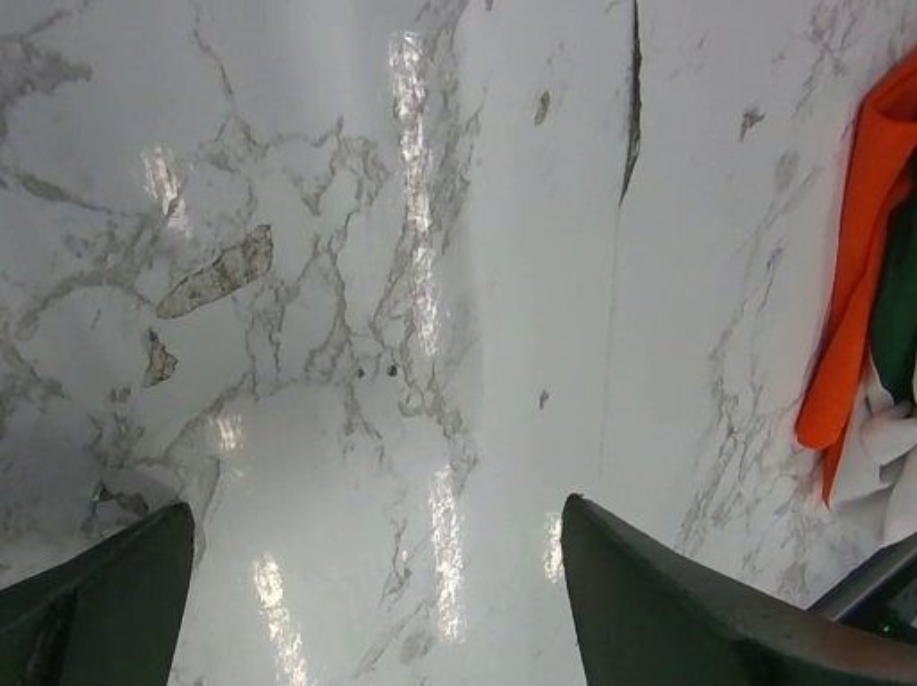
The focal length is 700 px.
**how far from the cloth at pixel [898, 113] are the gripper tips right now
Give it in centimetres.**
23.3 centimetres

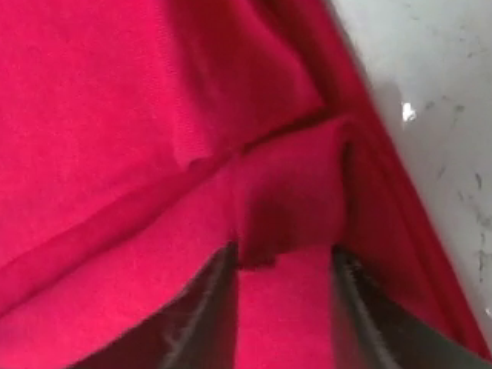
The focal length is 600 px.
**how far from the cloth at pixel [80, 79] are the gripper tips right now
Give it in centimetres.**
8.1 centimetres

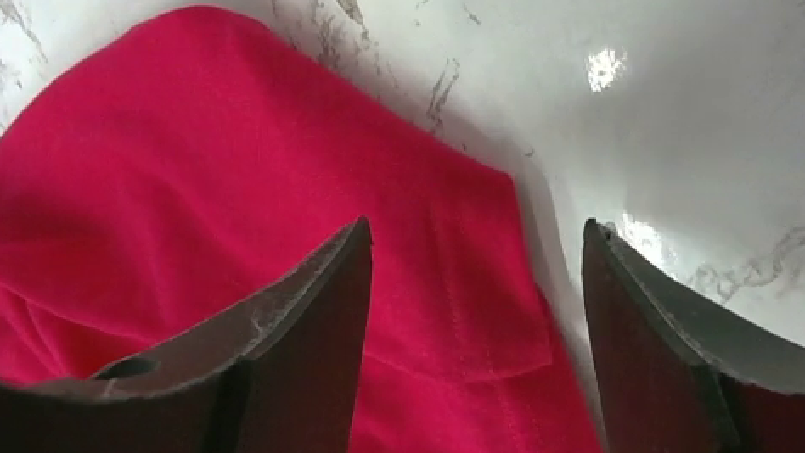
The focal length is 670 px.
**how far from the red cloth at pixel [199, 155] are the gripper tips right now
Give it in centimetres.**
11.4 centimetres

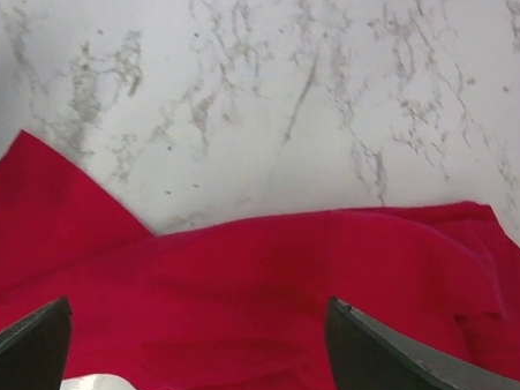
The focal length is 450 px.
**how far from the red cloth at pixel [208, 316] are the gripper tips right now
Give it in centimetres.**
18.0 centimetres

